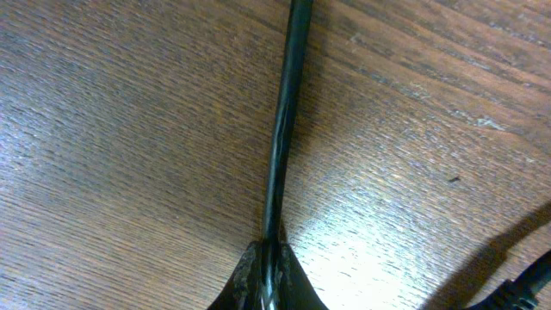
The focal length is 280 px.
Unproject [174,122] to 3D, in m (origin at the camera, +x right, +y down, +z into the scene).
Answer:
(-0.030, -0.010, 0.086)

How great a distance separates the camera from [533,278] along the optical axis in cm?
9.3

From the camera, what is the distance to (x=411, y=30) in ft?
0.249

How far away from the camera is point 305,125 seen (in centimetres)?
8.4

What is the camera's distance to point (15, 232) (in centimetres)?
9.9

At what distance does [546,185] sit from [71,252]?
16.2cm

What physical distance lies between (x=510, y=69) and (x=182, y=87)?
0.094 m

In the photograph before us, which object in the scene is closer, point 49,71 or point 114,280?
point 49,71

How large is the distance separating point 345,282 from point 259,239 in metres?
0.035

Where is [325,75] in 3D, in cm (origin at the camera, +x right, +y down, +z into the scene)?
(1.5, -2.3, 8.0)

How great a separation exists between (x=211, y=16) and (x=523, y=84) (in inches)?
3.55

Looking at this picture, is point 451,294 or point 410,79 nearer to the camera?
point 410,79

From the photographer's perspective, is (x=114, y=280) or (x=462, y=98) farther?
(x=114, y=280)

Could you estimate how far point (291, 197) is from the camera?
3.60 inches

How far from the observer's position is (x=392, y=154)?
86 mm

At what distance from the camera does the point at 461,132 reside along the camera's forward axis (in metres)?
0.083

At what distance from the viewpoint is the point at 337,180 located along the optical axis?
0.089 metres
